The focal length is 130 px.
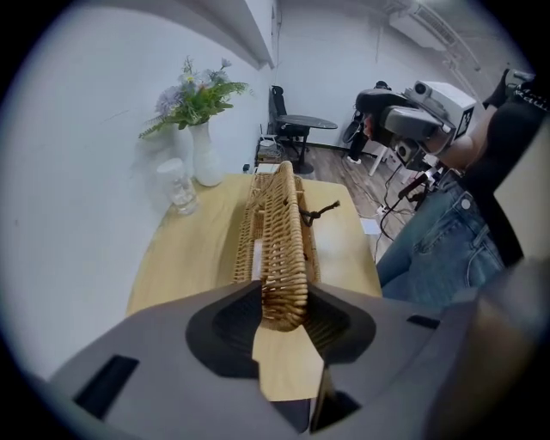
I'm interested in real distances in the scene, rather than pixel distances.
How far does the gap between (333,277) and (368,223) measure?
1342mm

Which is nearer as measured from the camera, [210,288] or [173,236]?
[210,288]

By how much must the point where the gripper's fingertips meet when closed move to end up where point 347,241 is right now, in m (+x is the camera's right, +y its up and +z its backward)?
(0.181, -0.011, -0.216)

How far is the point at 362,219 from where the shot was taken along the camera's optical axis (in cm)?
130.5

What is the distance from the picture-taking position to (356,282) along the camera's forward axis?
259 mm

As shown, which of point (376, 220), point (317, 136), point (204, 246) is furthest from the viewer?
point (317, 136)

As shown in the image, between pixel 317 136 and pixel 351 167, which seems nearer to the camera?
pixel 351 167

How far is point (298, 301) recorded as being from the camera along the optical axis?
8.1cm

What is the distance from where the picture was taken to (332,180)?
1.713 meters

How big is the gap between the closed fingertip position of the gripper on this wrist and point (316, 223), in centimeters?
26.6

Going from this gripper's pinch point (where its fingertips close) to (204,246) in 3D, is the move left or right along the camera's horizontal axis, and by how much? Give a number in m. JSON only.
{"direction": "left", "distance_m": 0.182}

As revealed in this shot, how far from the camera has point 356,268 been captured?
279 mm

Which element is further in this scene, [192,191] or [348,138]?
[348,138]

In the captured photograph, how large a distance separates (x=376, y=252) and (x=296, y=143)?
219.4cm

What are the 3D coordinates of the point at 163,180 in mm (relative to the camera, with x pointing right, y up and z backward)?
(-263, 84, -236)

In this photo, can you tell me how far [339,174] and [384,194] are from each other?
0.781 m

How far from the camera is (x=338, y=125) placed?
208.3cm

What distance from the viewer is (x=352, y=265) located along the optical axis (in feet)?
0.934

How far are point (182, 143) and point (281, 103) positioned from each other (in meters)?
2.090

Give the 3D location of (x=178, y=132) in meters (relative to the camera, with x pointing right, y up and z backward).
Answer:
(-0.327, 0.277, -0.318)

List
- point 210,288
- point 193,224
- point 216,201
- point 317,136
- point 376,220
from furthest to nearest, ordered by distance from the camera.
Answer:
point 317,136 → point 376,220 → point 216,201 → point 193,224 → point 210,288

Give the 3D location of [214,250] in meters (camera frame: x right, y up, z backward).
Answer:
(-0.147, -0.077, -0.278)

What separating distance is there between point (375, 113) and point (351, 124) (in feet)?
8.623

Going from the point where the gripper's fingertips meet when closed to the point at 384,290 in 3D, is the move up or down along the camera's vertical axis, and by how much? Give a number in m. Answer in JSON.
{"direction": "down", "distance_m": 0.147}

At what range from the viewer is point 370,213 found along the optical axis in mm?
1373

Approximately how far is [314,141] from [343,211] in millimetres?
2553

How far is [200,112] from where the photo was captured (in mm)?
212
